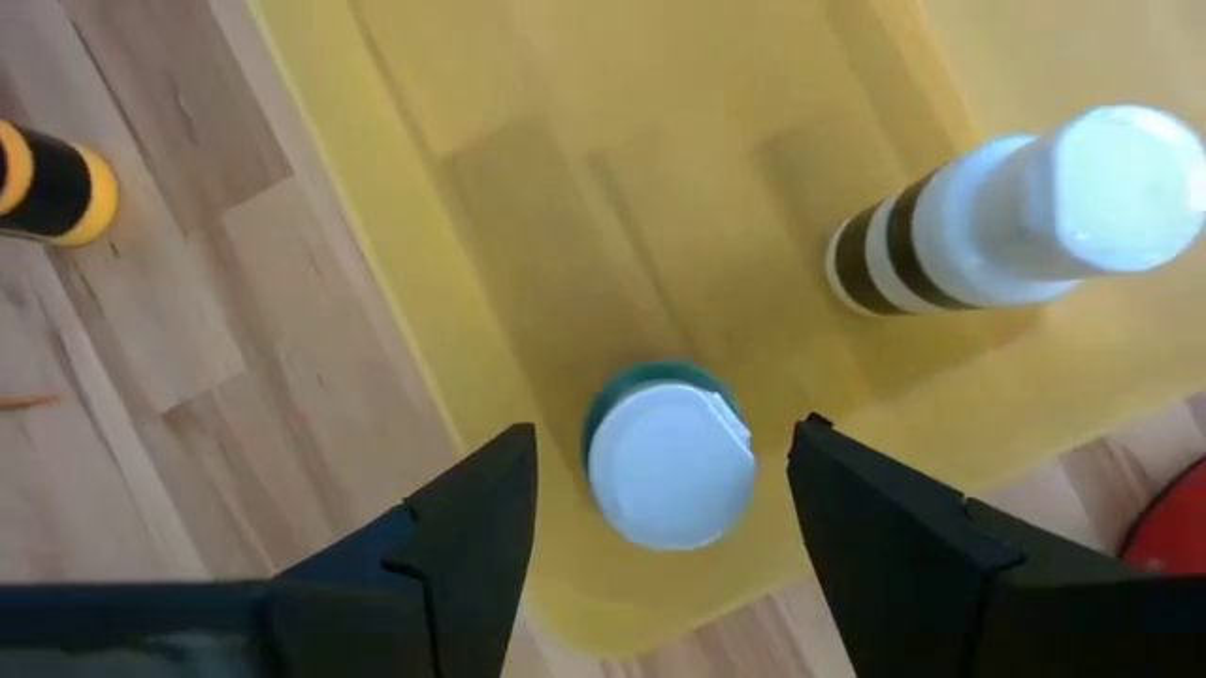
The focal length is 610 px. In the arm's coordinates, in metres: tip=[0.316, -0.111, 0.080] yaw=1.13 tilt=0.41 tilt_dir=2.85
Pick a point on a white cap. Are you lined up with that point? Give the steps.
White cap: pixel (671, 468)
Where the gripper would land: (675, 444)
Gap right in the image ≈ -0.001 m
Gap up in the image ≈ -0.002 m
Image right, in the arm's axes = (cos(yaw), sin(yaw)) = (cos(1.13), sin(1.13)) = (0.427, 0.904)
Image up, in the arm's axes = (-sin(yaw), cos(yaw)) = (-0.904, 0.427)
Move = gap right · image right + gap up · image up = -0.001 · (0.427, 0.904) + (-0.002) · (-0.904, 0.427) = (0.001, -0.002) m
Target = tip + move = (0.316, -0.111) + (0.001, -0.002) = (0.317, -0.113) m
Distance to move = √(0.001² + (-0.002)²) = 0.002 m
Lined up (within 0.02 m)? 0.002 < 0.02, so yes
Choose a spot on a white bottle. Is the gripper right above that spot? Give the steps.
White bottle: pixel (1069, 206)
Where the gripper would land: (675, 444)
Gap right in the image ≈ 0.062 m
Gap up in the image ≈ 0.039 m
Image right, in the arm's axes = (cos(yaw), sin(yaw)) = (cos(1.13), sin(1.13)) = (0.427, 0.904)
Image up, in the arm's axes = (-sin(yaw), cos(yaw)) = (-0.904, 0.427)
Move = gap right · image right + gap up · image up = 0.062 · (0.427, 0.904) + 0.039 · (-0.904, 0.427) = (-0.009, 0.073) m
Target = tip + move = (0.316, -0.111) + (-0.009, 0.073) = (0.307, -0.038) m
Distance to move = √((-0.009)² + 0.073²) = 0.074 m
Lined up (within 0.02 m)? 0.074 ≥ 0.02, so no
